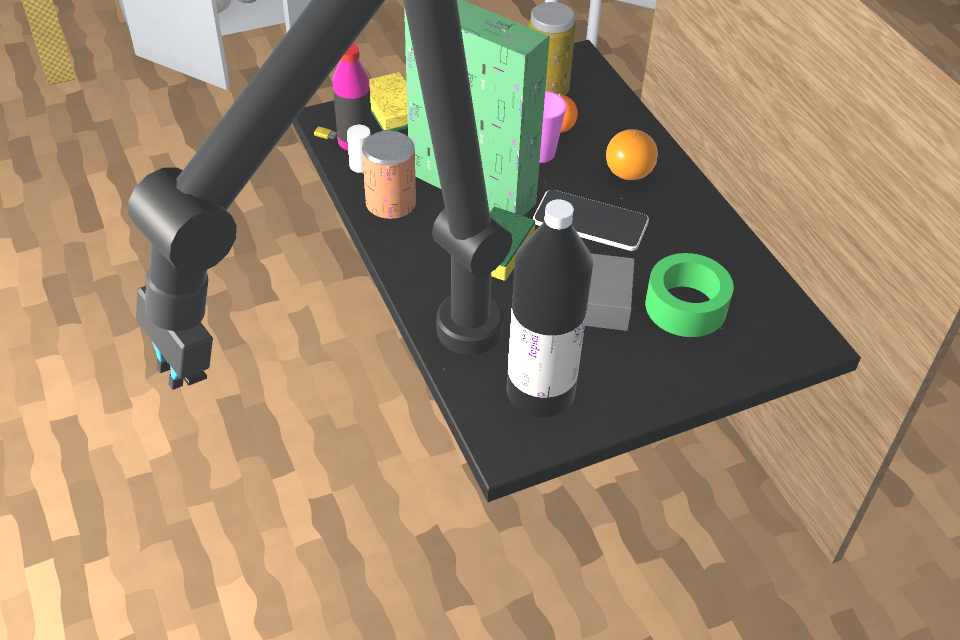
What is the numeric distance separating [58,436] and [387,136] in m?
0.966

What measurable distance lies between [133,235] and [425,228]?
42.99 inches

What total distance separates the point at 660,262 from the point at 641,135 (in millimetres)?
246

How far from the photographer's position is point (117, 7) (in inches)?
121.39

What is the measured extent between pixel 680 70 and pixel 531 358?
85.2 cm

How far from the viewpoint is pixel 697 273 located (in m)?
1.550

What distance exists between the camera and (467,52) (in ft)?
4.881

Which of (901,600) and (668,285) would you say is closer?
(668,285)

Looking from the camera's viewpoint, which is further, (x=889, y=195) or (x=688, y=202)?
(x=688, y=202)

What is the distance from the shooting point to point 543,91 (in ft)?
5.005

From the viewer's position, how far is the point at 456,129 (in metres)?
1.197

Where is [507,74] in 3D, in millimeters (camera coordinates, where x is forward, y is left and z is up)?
(1470, -36, 319)

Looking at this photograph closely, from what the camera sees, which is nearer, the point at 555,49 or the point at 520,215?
the point at 520,215

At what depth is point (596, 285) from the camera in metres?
1.509

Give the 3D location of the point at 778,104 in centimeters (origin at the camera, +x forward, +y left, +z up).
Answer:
(173.7, -45.8, 33.1)

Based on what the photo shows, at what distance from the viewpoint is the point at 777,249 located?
73.04 inches

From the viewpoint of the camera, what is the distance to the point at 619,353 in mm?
1489
